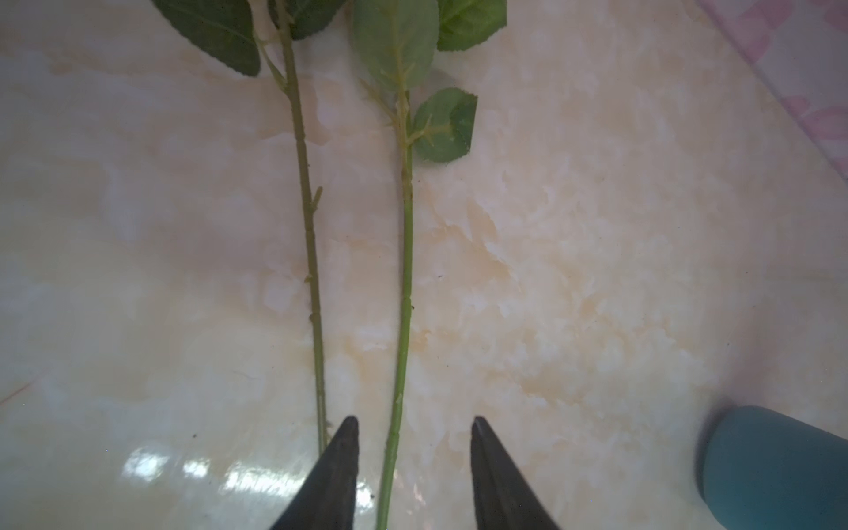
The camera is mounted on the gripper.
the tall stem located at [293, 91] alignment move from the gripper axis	50 millimetres left and 93 millimetres up.
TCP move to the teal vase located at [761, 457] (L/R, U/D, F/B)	256 millimetres right, 126 millimetres down and 70 millimetres forward.
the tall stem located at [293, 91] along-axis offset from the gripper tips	86 millimetres.
